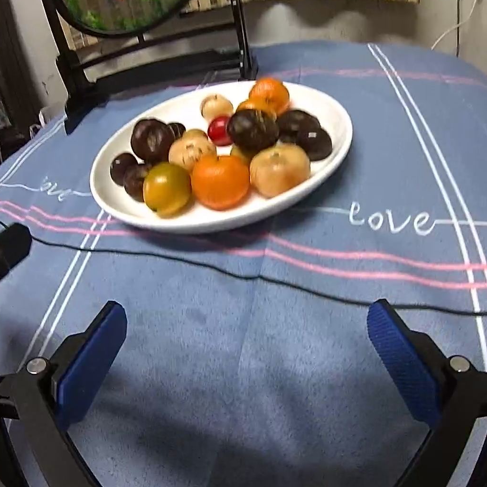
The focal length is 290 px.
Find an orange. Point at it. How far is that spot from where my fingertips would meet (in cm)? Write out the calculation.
Where the fingertips would meet: pixel (251, 300), depth ≈ 12.9 cm
Orange: pixel (219, 179), depth ≈ 20.6 cm
Ahead = object depth - fingertip depth = 20.6 - 12.9 = 7.7 cm
Right of the fingertips ≈ -2.2 cm
Down from the fingertips ≈ -6.6 cm
Total distance = sqrt(ahead^2 + right^2 + down^2) = sqrt(7.7^2 + (-2.2)^2 + (-6.6)^2) = 10.4 cm
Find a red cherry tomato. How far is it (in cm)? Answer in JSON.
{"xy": [217, 129], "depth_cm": 27.9}
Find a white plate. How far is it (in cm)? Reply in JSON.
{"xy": [327, 115], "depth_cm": 27.5}
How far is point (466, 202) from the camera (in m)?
0.183
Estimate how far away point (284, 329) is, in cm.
15.5
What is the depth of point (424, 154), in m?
0.228
